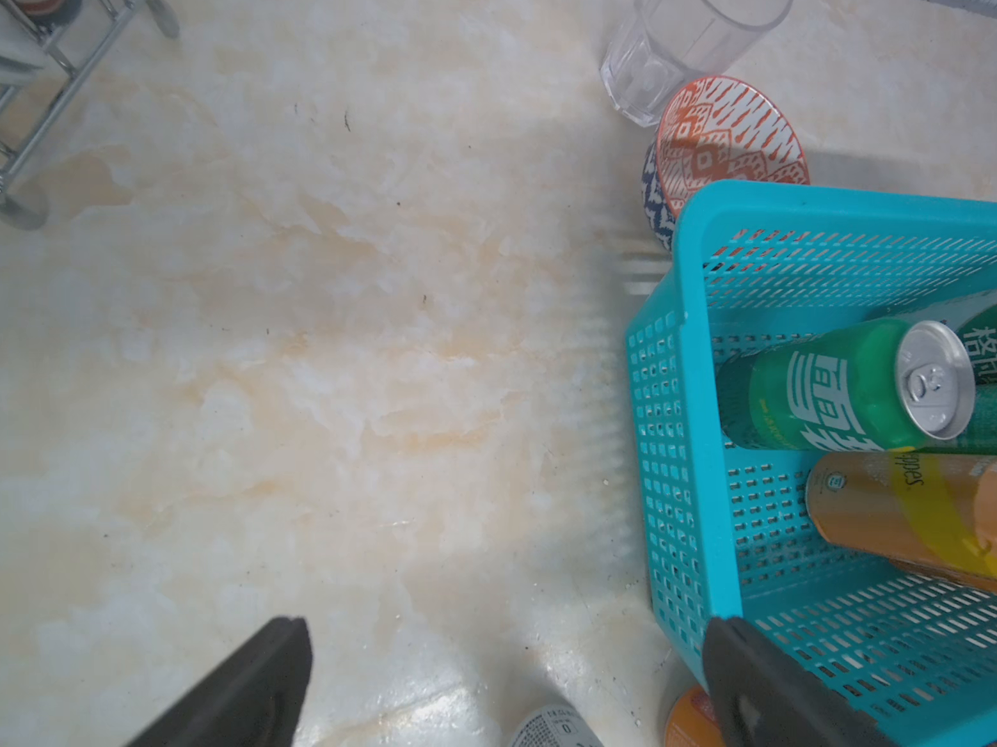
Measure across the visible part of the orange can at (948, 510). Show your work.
True size ≈ 6.1 cm
Endpoints: (937, 567), (959, 454)
Apparent size = √((959 - 937)² + (567 - 454)²) = 115 px
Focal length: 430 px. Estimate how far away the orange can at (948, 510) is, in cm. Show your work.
Distance from the camera = focal length × true size / apparent size = 430 × 6.1 / 115 = 22.8 cm
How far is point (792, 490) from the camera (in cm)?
31.9
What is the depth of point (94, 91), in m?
0.22
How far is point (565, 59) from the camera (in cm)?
29.8
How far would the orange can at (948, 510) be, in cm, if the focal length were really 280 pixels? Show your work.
Distance from the camera = focal length × true size / apparent size = 280 × 6.1 / 115 = 14.9 cm
